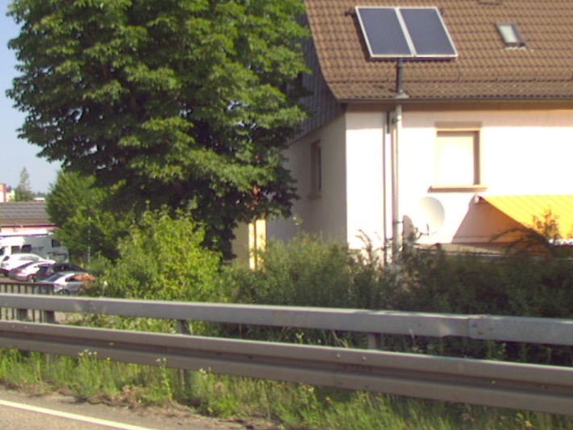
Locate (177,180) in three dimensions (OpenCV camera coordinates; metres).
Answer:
(-2.32, -0.72, 16.84)

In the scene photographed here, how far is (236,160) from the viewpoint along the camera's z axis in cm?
1933

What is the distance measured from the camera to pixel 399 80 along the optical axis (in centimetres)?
1935

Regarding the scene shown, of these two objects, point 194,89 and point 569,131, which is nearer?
point 194,89

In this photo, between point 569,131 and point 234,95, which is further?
point 569,131

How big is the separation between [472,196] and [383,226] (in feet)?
7.06

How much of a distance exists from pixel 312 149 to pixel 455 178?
13.9 ft

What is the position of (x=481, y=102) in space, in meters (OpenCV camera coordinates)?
(4.25, -2.41, 18.50)

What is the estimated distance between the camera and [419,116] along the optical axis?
59.6 ft

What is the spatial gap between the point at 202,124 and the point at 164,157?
1950 millimetres

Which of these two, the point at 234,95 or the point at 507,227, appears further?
the point at 507,227

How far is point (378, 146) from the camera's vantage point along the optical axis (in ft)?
59.7

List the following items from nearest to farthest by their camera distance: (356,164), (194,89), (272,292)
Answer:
(272,292) < (194,89) < (356,164)

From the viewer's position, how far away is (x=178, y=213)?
19.9 m

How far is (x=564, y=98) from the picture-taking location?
19.1m

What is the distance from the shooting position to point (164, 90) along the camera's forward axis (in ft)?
53.6

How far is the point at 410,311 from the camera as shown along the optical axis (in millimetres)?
8842

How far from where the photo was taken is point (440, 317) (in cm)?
827

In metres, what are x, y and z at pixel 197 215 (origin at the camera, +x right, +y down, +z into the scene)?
(-2.14, 0.00, 19.02)

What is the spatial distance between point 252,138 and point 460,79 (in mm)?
5269

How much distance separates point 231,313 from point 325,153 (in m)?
10.4

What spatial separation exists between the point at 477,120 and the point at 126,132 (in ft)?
25.5

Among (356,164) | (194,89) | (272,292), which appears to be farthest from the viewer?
(356,164)
